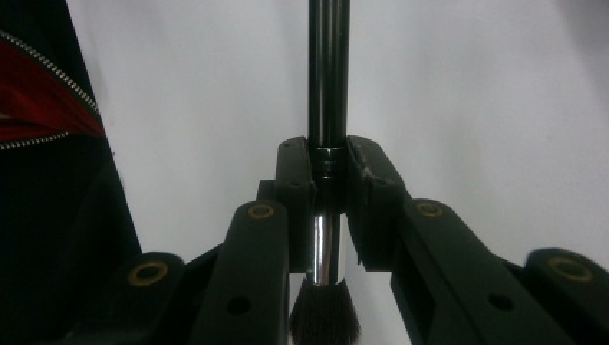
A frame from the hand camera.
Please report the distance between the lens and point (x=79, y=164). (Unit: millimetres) 204 mm
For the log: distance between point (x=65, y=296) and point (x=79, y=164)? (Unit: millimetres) 82 mm
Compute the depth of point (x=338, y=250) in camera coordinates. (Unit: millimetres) 99 mm
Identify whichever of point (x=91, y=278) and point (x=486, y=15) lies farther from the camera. point (x=91, y=278)
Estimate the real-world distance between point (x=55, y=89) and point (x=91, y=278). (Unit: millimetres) 120 mm
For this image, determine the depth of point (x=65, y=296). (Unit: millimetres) 185 mm
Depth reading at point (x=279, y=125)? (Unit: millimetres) 176 mm
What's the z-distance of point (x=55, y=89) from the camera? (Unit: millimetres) 193 mm
